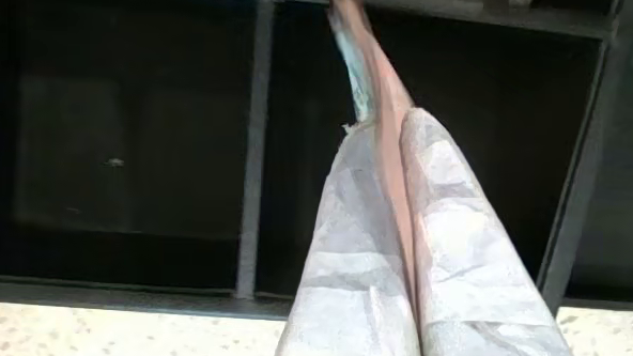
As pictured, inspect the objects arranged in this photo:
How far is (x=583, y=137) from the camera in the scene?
15.8 cm

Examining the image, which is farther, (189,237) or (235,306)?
(189,237)

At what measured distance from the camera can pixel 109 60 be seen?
21.6 cm

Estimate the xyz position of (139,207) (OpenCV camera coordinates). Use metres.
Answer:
(-0.058, 0.010, 0.227)

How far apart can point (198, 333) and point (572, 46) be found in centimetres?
15.6

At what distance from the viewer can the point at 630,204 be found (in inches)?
9.43

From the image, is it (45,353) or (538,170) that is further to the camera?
(45,353)

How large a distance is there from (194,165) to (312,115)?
0.04 meters

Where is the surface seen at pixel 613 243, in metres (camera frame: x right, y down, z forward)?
(0.105, 0.023, 0.244)

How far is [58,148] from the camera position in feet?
0.73

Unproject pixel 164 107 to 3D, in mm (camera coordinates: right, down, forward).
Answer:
(-48, -22, 220)

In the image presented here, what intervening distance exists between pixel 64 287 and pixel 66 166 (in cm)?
5.8

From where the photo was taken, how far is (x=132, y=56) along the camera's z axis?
216mm

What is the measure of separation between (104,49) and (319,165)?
76mm

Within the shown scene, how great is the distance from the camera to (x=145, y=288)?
177mm

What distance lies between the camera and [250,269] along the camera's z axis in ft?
0.57

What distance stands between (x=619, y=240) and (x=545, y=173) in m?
0.09

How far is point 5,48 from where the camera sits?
204mm

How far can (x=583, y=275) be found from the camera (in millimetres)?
248

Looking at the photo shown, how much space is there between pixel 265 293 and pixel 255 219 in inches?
0.83
